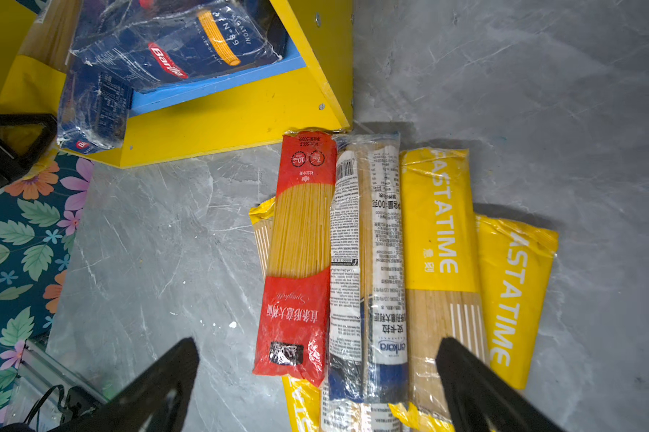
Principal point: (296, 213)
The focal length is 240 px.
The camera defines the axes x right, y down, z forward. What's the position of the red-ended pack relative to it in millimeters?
(-27, 132, 263)
